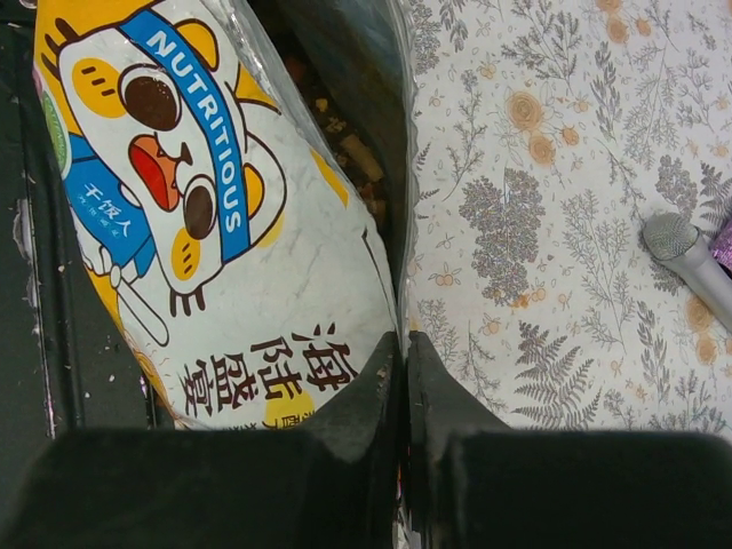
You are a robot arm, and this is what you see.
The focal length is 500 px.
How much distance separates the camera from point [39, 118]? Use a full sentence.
Point [39, 118] is at a depth of 36.9 cm.
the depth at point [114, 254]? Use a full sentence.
Looking through the camera, point [114, 254] is about 24.5 cm away.
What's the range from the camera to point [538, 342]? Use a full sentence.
Looking through the camera, point [538, 342] is about 45.1 cm away.
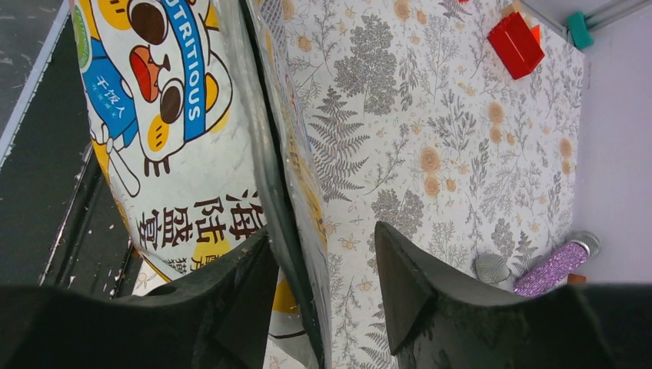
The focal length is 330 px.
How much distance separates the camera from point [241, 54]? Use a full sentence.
Point [241, 54] is at a depth of 12.2 cm.
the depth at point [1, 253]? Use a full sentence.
Looking through the camera, point [1, 253] is about 29.4 cm away.
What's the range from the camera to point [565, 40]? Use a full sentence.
Looking through the camera, point [565, 40] is about 70.5 cm away.
